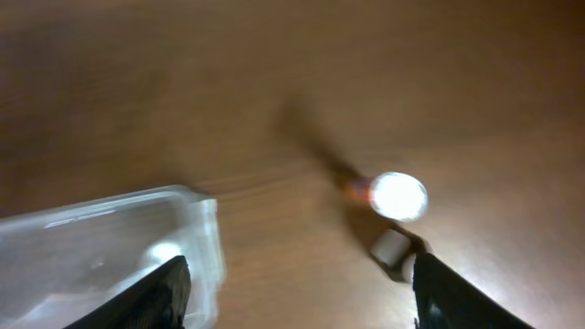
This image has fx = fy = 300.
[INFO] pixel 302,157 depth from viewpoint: 36.0 cm
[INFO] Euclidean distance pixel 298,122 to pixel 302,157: 4.4 cm
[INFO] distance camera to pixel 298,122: 36.2 cm
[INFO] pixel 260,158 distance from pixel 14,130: 31.1 cm
